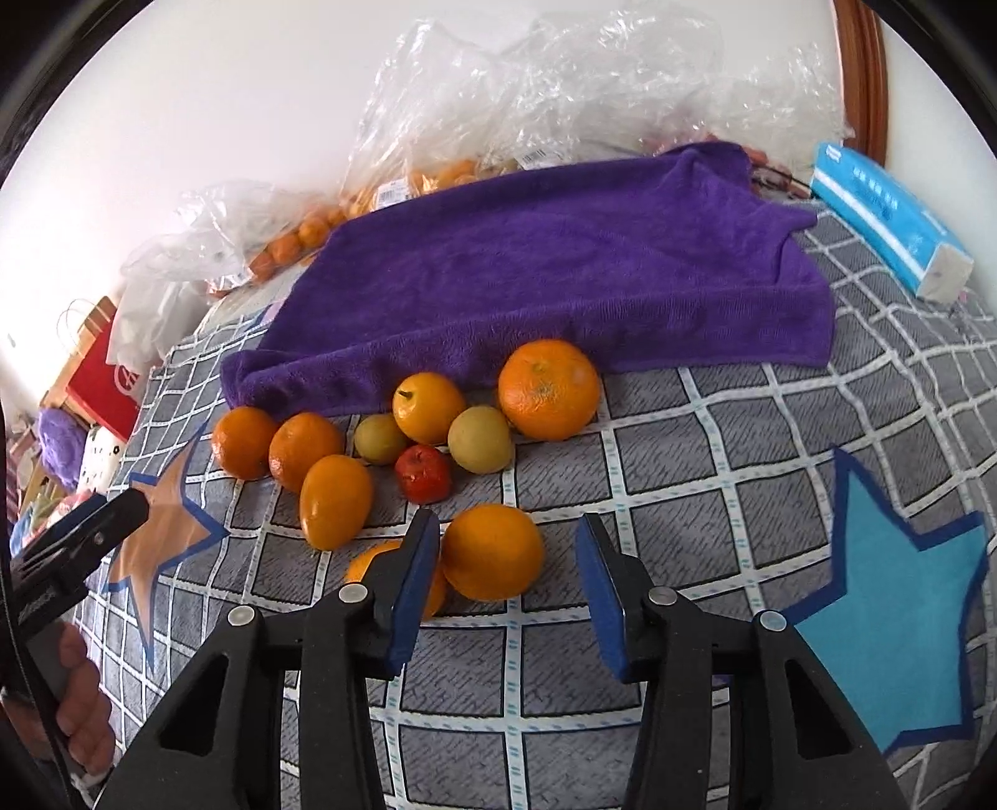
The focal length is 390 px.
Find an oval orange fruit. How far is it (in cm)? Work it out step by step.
Location: (548, 384)
Edges: (516, 350), (581, 428)
Apparent size = √((581 - 516)² + (428 - 350)²) = 102 px
Actual size ≈ 4.1 cm
Depth = focal length × actual size / apparent size = 390 × 4.1 / 102 = 15.7 cm
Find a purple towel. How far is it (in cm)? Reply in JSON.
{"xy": [655, 263], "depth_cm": 20.3}
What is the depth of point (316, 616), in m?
0.064
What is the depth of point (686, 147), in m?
0.247
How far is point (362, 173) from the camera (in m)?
0.349
